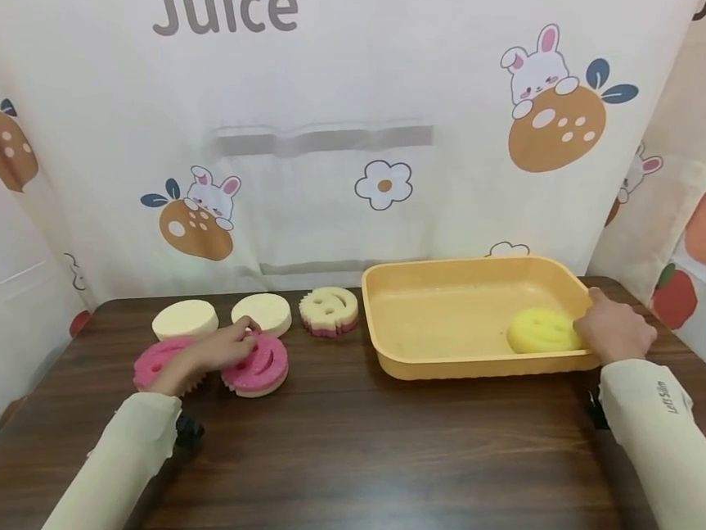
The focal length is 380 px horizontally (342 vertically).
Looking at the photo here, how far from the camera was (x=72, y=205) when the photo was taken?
0.60m

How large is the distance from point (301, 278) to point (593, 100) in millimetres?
533

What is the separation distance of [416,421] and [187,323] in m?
0.40

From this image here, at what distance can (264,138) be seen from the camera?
52.2 cm

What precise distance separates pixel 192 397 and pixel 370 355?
0.28 metres

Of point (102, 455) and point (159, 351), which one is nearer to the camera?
point (102, 455)

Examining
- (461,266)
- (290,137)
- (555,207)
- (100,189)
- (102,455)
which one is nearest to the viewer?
(102,455)

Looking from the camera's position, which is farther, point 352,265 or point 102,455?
point 352,265

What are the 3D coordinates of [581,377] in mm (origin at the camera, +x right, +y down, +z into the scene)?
(318, 175, 543)

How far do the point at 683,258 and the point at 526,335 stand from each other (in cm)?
27.2

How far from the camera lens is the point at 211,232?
24.48 inches

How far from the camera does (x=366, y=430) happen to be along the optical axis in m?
0.48

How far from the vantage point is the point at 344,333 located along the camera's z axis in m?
0.63

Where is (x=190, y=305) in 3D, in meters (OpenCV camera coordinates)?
(-0.281, 0.079, 0.641)

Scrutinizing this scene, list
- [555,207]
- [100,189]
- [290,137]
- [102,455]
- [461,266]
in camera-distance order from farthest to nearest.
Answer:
[461,266], [555,207], [100,189], [290,137], [102,455]

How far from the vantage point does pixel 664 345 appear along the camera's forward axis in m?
0.61

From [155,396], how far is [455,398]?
0.39 meters

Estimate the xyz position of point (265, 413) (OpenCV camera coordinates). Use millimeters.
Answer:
(-120, 226, 508)

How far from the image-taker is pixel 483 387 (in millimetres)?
549

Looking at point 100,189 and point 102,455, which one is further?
point 100,189

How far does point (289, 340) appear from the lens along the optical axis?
0.63 metres

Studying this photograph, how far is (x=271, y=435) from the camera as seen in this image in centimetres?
47.7

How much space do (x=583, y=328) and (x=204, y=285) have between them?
0.63 m
